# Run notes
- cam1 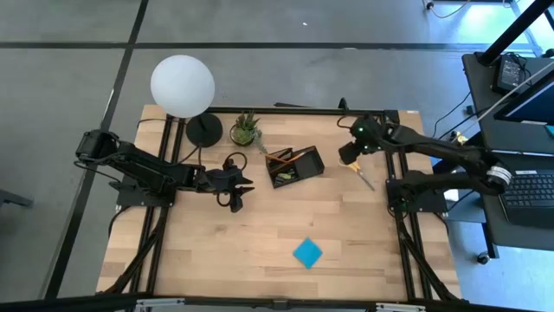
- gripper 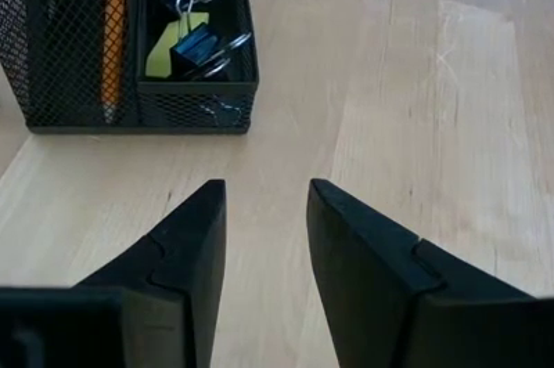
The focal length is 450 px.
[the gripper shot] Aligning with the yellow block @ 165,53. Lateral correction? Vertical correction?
3.4 centimeters to the left / 1.4 centimeters up
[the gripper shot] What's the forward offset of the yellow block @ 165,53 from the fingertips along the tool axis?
11.9 centimeters
